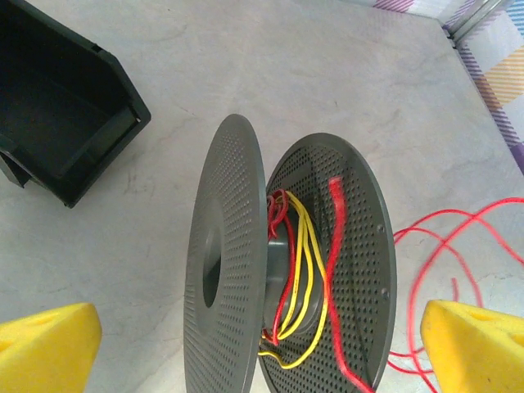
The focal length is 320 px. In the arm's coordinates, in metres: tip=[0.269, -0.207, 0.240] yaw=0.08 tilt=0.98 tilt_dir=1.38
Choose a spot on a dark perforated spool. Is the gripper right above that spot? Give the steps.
Dark perforated spool: pixel (364, 282)
Where the gripper would land: (163, 347)
Offset right in the picture ≈ 0.080 m
Offset up in the picture ≈ 0.027 m
Picture right, in the arm's axes = (cos(yaw), sin(yaw)) = (cos(0.08), sin(0.08)) = (0.997, 0.080)
Picture up, in the arm's axes = (-sin(yaw), cos(yaw)) = (-0.080, 0.997)
Move = offset right × picture right + offset up × picture up = 0.080 × (0.997, 0.080) + 0.027 × (-0.080, 0.997) = (0.078, 0.033) m
Goal = tip + move = (0.269, -0.207) + (0.078, 0.033) = (0.347, -0.174) m
Distance to move = √(0.078² + 0.033²) = 0.085 m
Lined up (within 0.02 m)? 0.085 ≥ 0.02, so no
